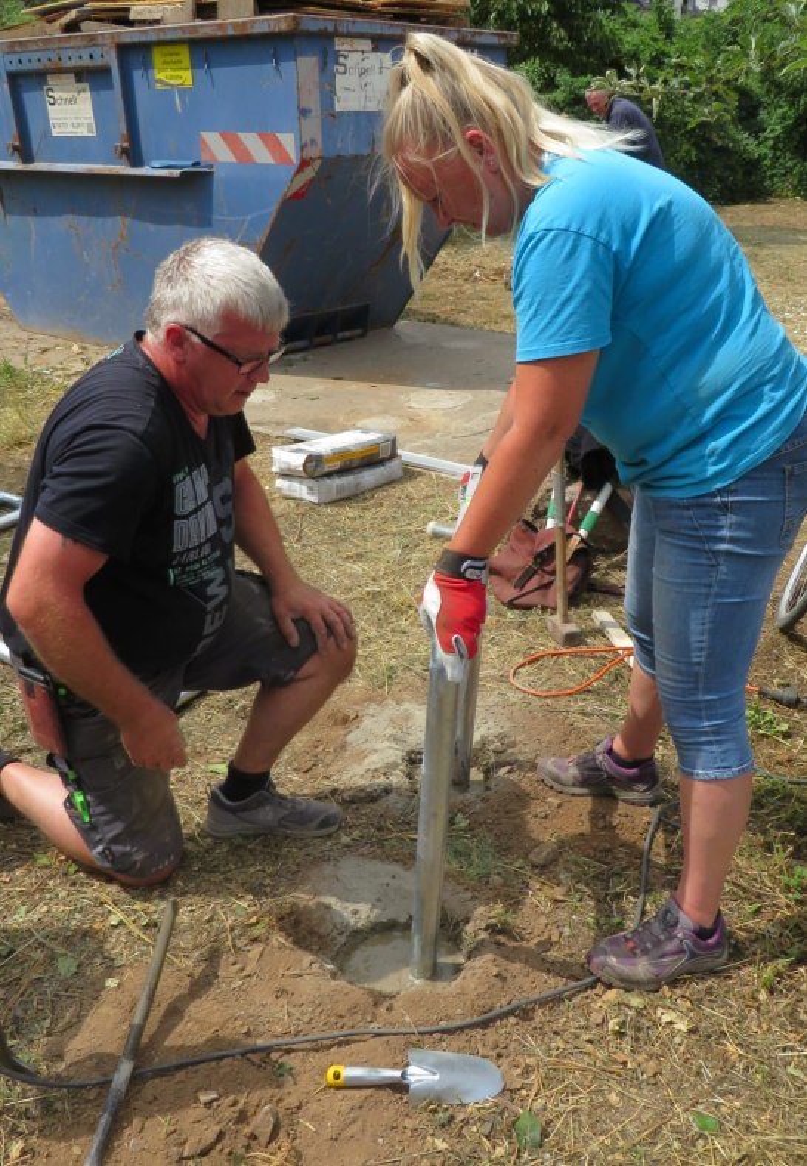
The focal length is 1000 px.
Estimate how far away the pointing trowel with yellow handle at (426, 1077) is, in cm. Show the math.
Edges: (328, 1068), (504, 1086)
Physical span ≈ 37.7 cm
Apparent span = √((504 − 328)² + (1086 − 1068)²) = 177 px
Distance = focal length × physical span ÷ apparent span = 1000 × 37.7 ÷ 177 = 213.0 cm
